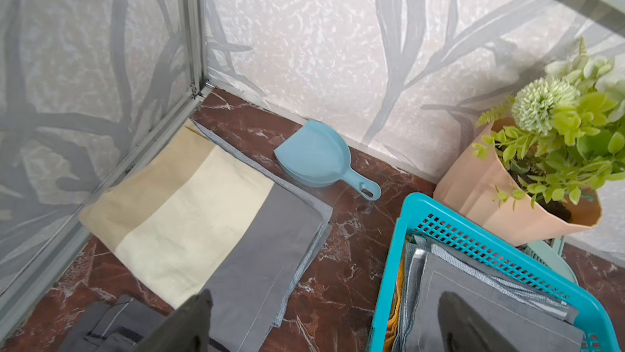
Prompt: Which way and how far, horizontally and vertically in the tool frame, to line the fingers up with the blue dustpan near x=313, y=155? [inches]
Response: The alignment correction needed for the blue dustpan near x=313, y=155 in the gripper's own frame is 0.7 in to the left and 5.5 in down.

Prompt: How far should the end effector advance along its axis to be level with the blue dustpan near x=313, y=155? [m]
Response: For the fingertips to be even with the blue dustpan near x=313, y=155, the arm must advance 0.400 m.

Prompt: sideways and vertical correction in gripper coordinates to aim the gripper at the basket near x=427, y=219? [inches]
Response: To line the gripper up with the basket near x=427, y=219 in its own frame, it should move 6.6 in to the right and 7.3 in down.

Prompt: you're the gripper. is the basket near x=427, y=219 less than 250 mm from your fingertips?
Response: no

